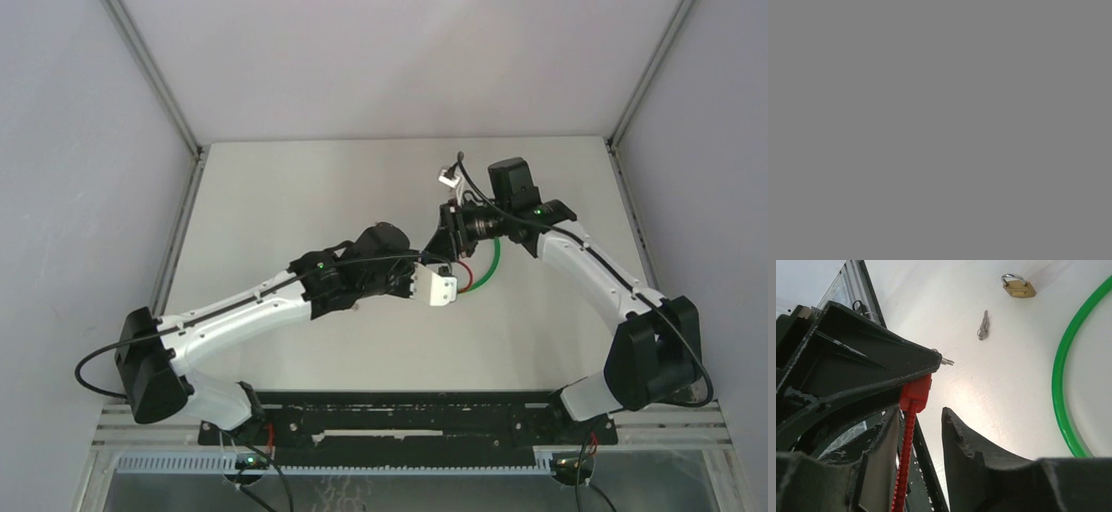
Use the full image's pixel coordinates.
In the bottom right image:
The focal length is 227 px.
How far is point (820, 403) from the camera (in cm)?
11.9
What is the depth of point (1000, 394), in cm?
33.5
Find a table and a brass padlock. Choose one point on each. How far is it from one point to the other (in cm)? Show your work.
Table: at (992, 391), depth ≈ 34.4 cm
Brass padlock: at (1019, 287), depth ≈ 30.7 cm
Gap in the image plane ≈ 14.6 cm
Depth gap = 34.4 − 30.7 = 3.7 cm
Distance = √(gap in the image plane² + depth gap²) = √(14.6² + 3.7²) = 15.1 cm
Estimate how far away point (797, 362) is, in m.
0.123
